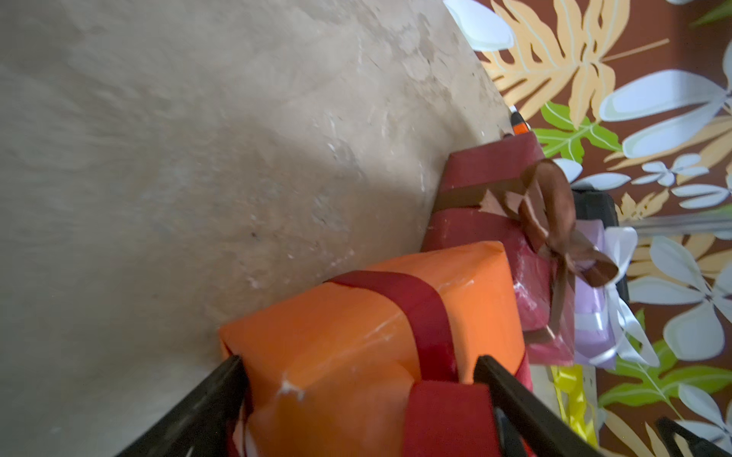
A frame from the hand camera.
Please say which is closer to the gripper's fingertips: the tied brown bow located at (535, 198) or the tied white bow located at (621, 237). -> The tied brown bow
Measured from the camera, is the tied brown bow located at (535, 198) farther or closer than the yellow ribbon located at (568, 375)? -> Closer
In the image, to move the yellow ribbon located at (568, 375) to the tied white bow located at (621, 237), is the direction down or up? -> Up
Quick check: is the hand left or right of the yellow ribbon located at (568, 375) in the frame? -> Left
